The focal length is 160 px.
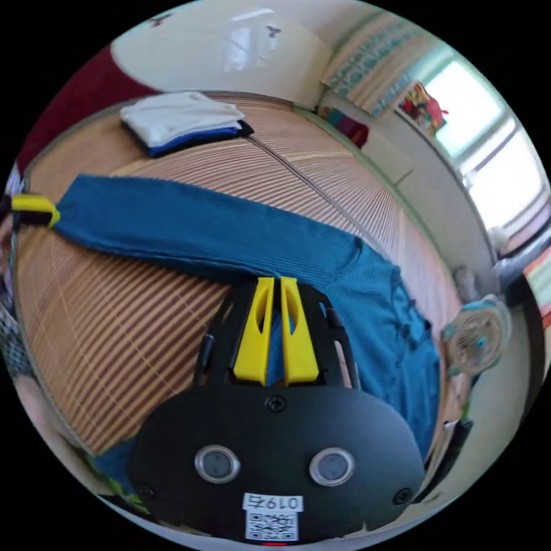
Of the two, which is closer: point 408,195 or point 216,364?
point 216,364

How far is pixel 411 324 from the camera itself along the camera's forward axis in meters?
0.308

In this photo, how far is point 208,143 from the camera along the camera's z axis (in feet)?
0.954

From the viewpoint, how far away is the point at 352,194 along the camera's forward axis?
1.453ft

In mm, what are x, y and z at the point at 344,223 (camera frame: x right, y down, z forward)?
(157, -132, 343)

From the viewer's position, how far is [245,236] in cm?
21.4

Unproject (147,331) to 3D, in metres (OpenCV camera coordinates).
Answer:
(-0.140, 0.055, 0.135)

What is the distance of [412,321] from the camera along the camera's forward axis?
0.313 m

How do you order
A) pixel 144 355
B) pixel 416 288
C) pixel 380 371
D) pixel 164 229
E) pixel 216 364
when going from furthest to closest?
pixel 416 288 > pixel 380 371 > pixel 164 229 > pixel 144 355 > pixel 216 364

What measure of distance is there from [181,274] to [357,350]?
271mm

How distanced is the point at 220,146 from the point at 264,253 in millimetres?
329

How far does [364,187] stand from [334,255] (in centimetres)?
50.4

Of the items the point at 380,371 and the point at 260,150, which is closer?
the point at 380,371

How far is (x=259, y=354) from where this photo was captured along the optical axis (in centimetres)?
6.7

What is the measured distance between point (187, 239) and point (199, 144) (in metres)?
0.304

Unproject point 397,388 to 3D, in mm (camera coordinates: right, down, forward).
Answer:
(247, 223, 228)

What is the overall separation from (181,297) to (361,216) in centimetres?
46.8

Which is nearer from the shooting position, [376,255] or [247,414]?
[247,414]

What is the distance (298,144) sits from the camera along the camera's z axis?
1.501 ft

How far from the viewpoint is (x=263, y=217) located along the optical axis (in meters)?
0.240

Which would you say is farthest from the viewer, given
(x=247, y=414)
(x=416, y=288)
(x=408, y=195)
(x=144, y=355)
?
(x=408, y=195)

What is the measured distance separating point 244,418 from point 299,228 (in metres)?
0.261

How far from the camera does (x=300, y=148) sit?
17.63 inches
